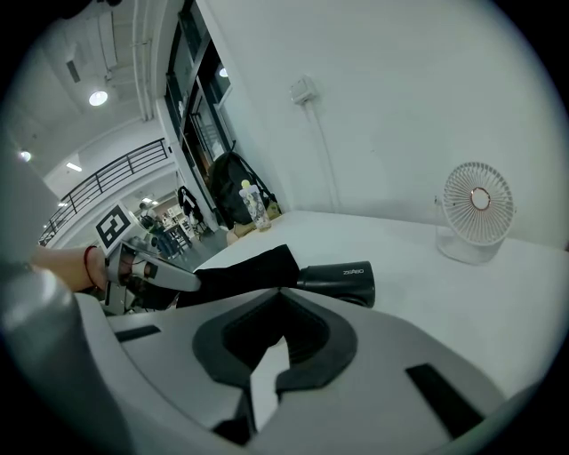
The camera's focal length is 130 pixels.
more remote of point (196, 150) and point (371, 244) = point (196, 150)
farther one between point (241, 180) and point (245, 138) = point (245, 138)
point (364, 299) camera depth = 15.1 centimeters
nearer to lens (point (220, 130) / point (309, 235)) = point (309, 235)
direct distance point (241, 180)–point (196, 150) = 274.9 centimeters
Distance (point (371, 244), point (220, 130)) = 182.0 centimeters
